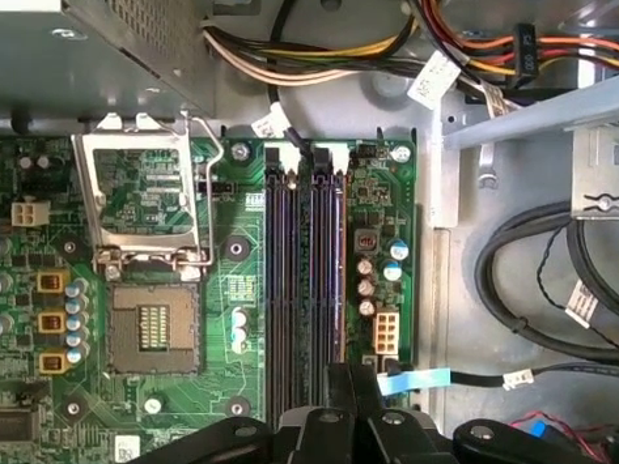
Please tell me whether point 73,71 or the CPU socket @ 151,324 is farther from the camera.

CPU socket @ 151,324

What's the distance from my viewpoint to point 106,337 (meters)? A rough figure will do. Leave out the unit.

0.24

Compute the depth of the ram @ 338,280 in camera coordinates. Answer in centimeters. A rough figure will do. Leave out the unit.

21

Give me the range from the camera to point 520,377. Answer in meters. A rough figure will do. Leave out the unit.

0.24

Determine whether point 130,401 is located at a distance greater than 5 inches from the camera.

yes

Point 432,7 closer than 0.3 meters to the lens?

yes

